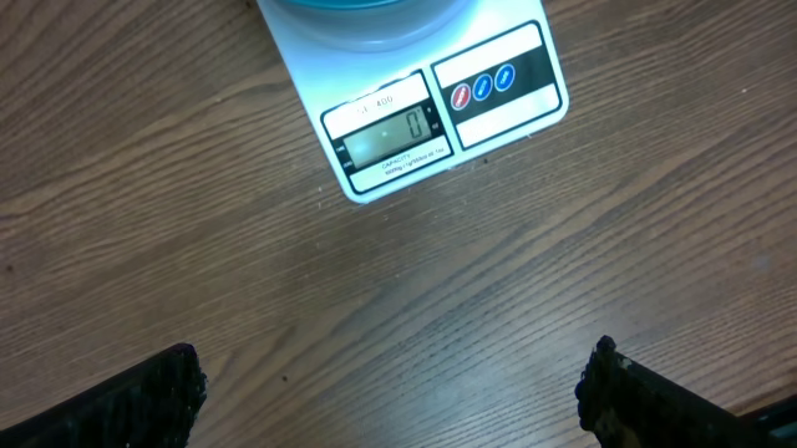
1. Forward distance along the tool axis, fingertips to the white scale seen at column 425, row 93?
18.3 centimeters
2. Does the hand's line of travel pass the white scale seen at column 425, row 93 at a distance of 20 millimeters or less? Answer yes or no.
no
